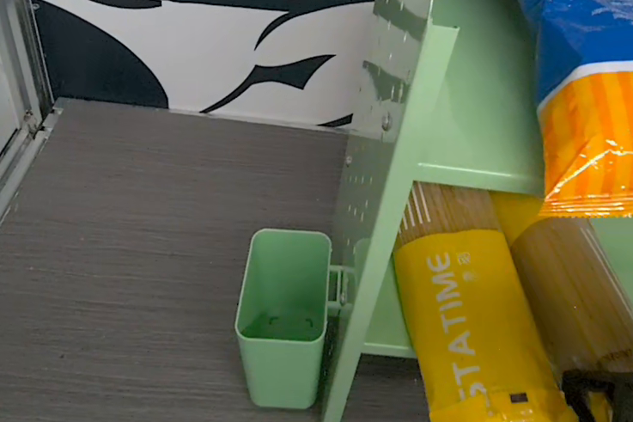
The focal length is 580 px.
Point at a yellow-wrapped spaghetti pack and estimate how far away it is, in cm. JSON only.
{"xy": [484, 369], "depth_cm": 32.8}
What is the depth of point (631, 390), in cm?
28.6
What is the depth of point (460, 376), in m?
0.32
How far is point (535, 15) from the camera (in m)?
0.30
